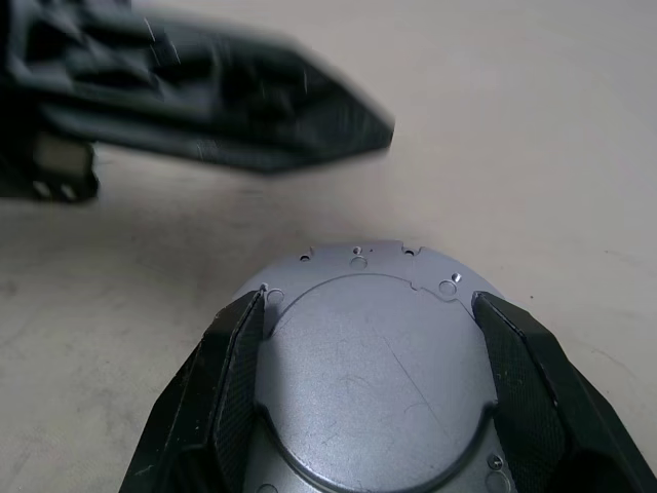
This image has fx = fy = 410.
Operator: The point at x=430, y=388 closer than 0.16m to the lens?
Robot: yes
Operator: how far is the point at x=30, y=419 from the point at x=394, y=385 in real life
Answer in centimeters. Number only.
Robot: 9.3
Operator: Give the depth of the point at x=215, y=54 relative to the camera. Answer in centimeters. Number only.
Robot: 7.9
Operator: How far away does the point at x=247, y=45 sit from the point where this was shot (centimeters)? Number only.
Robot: 7.9
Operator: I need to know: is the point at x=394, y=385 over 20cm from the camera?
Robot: no
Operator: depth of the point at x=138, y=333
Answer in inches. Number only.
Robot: 4.6
